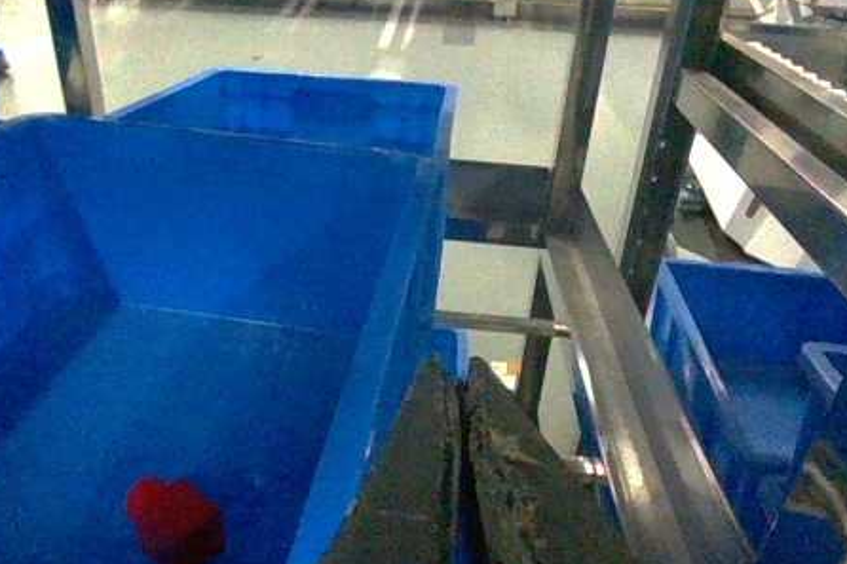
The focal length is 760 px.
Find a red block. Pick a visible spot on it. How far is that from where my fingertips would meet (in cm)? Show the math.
Where the fingertips would meet: pixel (451, 378), depth ≈ 10.1 cm
Red block: pixel (177, 521), depth ≈ 40.3 cm
Ahead = object depth − fingertip depth = 40.3 − 10.1 = 30.2 cm
Right of the fingertips ≈ -11.8 cm
Down from the fingertips ≈ 14.4 cm
Total distance = √(ahead² + right² + down²) = √(30.2² + (-11.8)² + 14.4²) = 35.5 cm
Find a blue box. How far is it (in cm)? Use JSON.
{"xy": [73, 310], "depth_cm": 63.2}
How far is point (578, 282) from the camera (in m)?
0.82
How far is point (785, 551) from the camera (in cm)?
27.1
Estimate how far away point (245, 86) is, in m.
1.02
